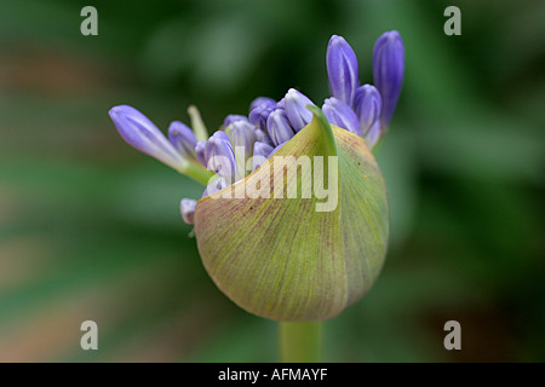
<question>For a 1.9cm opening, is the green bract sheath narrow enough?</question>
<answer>No.</answer>
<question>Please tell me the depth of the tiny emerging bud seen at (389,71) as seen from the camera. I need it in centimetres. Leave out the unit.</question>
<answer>19.2</answer>
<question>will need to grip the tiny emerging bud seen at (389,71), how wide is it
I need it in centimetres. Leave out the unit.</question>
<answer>0.7</answer>
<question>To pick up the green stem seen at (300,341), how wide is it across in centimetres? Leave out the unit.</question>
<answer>1.0</answer>
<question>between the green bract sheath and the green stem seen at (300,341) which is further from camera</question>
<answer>green stem</answer>
